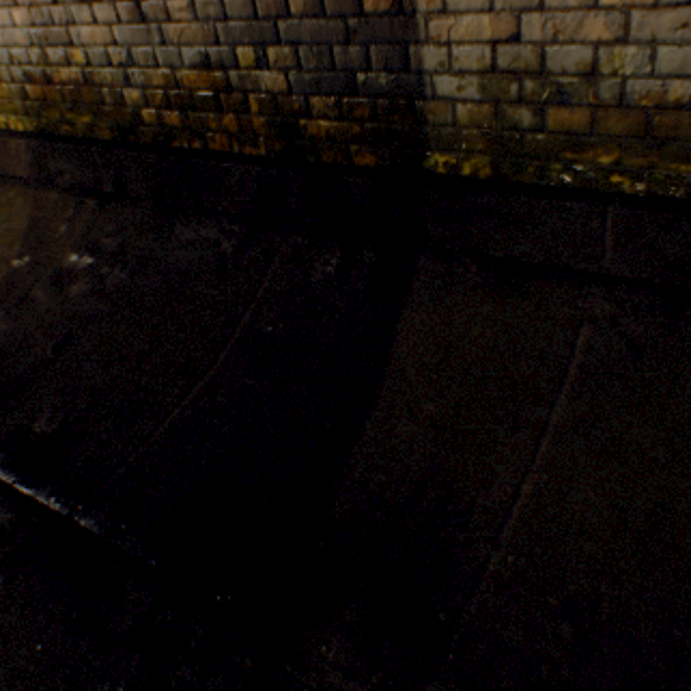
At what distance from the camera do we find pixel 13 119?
12.6ft

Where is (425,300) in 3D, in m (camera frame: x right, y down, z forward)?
(0.28, -0.17, 2.39)

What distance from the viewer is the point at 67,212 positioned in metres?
3.52

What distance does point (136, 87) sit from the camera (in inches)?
122

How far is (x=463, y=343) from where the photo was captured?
226 centimetres

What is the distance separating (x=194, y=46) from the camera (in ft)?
9.05

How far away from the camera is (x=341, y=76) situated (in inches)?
96.3

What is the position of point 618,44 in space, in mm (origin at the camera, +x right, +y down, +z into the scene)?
(770, -852, 1861)

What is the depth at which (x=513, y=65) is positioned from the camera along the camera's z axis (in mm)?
2065

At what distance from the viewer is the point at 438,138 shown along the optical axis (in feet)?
7.79

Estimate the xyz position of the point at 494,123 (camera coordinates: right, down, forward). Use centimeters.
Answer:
(49, -74, 222)

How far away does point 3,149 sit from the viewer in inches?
153
